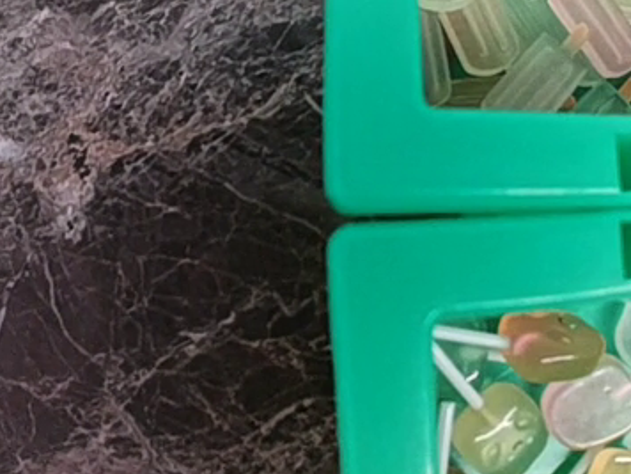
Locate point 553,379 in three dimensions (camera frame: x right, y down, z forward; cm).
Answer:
(5.2, 3.2, 12.6)

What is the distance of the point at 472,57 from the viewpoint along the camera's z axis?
13.2 centimetres

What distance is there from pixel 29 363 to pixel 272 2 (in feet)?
0.357

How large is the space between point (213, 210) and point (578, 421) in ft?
0.322

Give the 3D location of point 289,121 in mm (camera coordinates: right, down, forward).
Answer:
(-6, -27, 143)

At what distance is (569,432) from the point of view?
0.127 metres

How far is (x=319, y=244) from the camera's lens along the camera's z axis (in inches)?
5.55

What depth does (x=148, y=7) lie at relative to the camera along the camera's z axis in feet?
0.481

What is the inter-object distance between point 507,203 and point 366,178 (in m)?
0.017

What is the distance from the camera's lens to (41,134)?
14.4 cm

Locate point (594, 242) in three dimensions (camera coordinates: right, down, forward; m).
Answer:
(0.034, 0.001, 0.069)

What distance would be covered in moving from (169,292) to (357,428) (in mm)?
80

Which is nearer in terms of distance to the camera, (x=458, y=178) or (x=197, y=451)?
(x=458, y=178)

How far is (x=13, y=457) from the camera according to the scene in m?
0.138

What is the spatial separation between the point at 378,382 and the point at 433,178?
0.083 ft

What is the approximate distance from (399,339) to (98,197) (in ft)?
0.319

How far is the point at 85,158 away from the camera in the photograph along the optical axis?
144 millimetres

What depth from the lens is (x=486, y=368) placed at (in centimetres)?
12.9

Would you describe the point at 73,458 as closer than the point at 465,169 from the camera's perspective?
No

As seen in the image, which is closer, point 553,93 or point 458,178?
point 458,178

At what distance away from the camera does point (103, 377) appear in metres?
0.139
